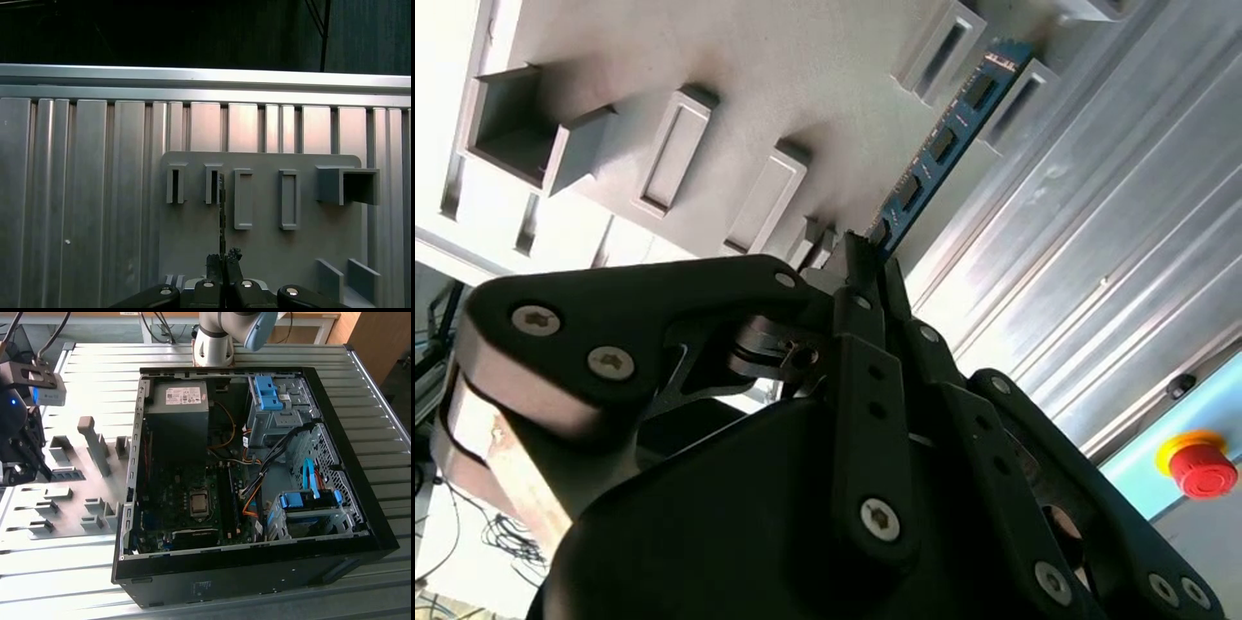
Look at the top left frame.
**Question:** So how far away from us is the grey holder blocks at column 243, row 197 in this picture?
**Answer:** 0.250 metres

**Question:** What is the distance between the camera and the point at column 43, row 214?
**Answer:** 0.256 metres

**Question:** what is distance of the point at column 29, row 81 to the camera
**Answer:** 0.266 metres

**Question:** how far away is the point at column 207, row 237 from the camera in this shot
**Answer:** 0.256 metres

